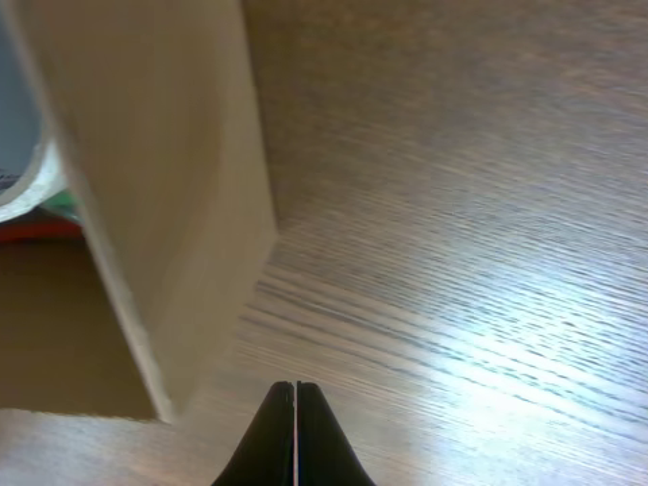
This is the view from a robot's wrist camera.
1. Give me the depth of the point at (92, 209). Reply in plain English.
It's roughly 3.2 in from the lens.
2. does the point at (195, 417) sit further than 20 in away from the lens
Reply YES or NO.
NO
3. Can you estimate how far the point at (324, 455) is from the point at (195, 417)? Reply in plain English.
Straight line: 9.0 in.
4. Find the real distance, not the image one, between the point at (274, 424) and the point at (92, 209). Reply in plain English.
Around 2.0 in, point to point.
5. What's the depth to the point at (274, 424)? Reply in plain English.
It's 2.8 in away.
